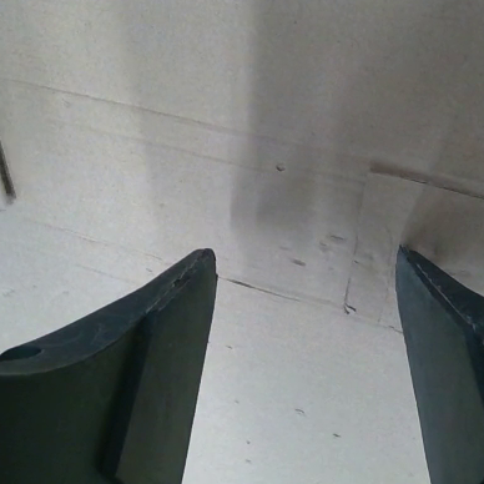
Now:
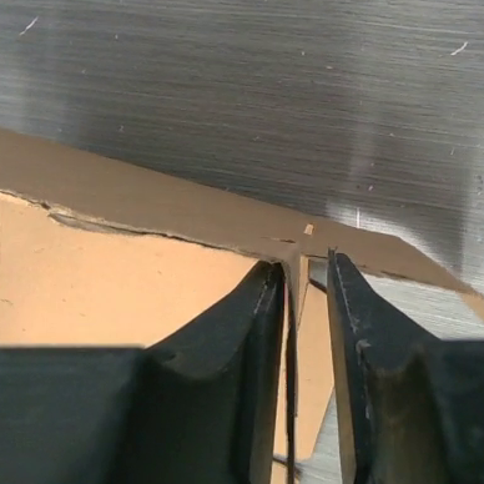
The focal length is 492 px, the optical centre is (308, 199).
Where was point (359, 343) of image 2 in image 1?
on the gripper
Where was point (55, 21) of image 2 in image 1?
out of view
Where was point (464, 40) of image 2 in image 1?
out of view
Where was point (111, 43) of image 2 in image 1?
out of view
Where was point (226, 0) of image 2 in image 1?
out of view
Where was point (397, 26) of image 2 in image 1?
out of view
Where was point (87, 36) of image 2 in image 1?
out of view
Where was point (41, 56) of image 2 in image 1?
out of view
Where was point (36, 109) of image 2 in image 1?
out of view
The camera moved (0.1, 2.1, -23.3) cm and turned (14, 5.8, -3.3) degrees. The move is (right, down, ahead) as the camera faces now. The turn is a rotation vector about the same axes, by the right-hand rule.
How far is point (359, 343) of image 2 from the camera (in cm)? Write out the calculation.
In image 1: it moves with the camera, so can't triangulate
Depth ≈ 7.9 cm
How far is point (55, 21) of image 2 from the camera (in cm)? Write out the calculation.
In image 1: out of view, so can't triangulate
Depth ≈ 39.2 cm
